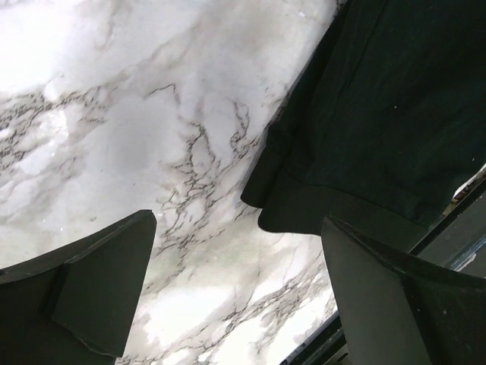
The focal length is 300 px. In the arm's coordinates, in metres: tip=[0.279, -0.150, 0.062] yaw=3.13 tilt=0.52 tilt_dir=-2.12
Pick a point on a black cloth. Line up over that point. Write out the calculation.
Black cloth: at (377, 137)
Spot straight below the gripper: (213, 184)
Offset right in the picture ≈ 0.110 m
Offset up in the picture ≈ 0.025 m
Picture right, in the arm's axes = (cos(yaw), sin(yaw)) = (cos(3.13), sin(3.13)) = (-1.000, 0.012)
Picture up, in the arm's axes = (-sin(yaw), cos(yaw)) = (-0.012, -1.000)
Move = offset right · picture right + offset up · picture up = 0.110 · (-1.000, 0.012) + 0.025 · (-0.012, -1.000) = (-0.110, -0.024) m
Target = tip + move = (0.279, -0.150) + (-0.110, -0.024) = (0.169, -0.174) m
Distance to move = √((-0.110)² + (-0.024)²) = 0.113 m
Already lined up (within 0.02 m)? 0.113 ≥ 0.02, so no
